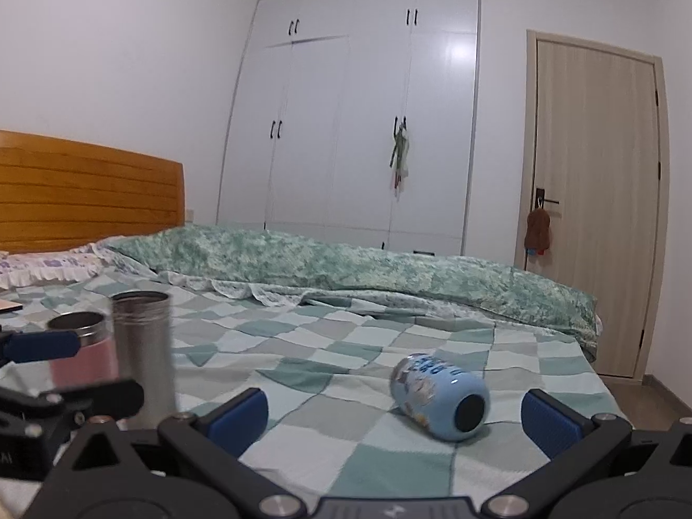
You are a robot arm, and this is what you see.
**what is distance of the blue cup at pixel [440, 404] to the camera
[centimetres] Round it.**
40 cm

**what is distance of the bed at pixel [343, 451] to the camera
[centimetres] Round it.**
36 cm

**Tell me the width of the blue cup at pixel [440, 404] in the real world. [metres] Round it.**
0.08 m

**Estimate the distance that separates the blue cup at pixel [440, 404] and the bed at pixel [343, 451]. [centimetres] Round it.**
11 cm

